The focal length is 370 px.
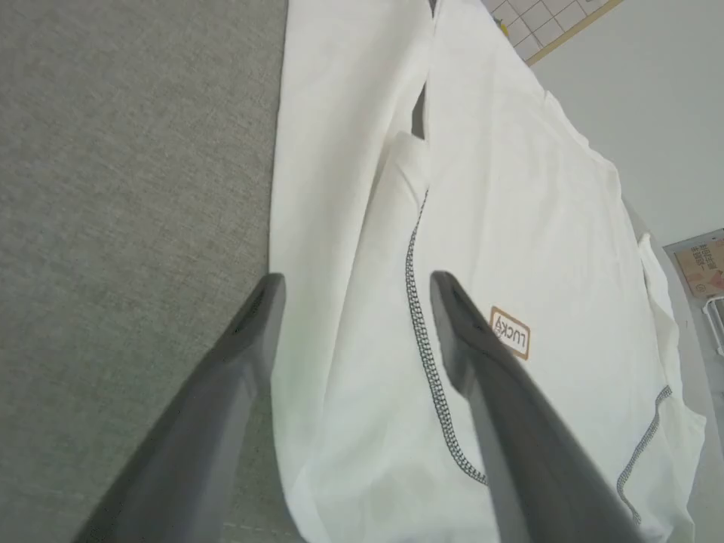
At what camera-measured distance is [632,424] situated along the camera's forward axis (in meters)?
0.322

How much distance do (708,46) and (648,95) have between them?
0.545ft

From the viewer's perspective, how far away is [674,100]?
104.1cm

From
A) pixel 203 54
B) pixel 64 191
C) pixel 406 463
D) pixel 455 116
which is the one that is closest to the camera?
pixel 64 191

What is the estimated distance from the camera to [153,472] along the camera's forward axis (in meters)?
0.058

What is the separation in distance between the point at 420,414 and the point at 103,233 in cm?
15.8

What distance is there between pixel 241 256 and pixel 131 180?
48 millimetres

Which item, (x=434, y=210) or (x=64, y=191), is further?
(x=434, y=210)

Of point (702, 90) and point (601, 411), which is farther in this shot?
point (702, 90)

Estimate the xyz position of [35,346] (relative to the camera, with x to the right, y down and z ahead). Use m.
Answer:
(-0.100, 0.023, 0.107)

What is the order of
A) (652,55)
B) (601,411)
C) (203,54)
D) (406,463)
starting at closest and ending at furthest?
(203,54) < (406,463) < (601,411) < (652,55)

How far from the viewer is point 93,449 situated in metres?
0.112

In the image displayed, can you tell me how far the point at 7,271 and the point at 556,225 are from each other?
1.128 feet

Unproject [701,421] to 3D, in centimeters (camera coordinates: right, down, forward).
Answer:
(40.3, 17.8, 44.6)

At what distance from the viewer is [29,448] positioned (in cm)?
10.0

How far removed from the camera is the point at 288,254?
15.8cm

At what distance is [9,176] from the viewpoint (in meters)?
0.105

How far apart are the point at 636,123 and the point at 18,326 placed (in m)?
1.459

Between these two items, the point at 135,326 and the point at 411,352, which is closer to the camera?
the point at 135,326

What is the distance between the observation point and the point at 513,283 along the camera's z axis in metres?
0.253

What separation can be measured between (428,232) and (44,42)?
0.606 ft

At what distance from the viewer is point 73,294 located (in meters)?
0.114

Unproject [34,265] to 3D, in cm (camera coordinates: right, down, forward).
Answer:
(-10.3, -0.2, 10.8)
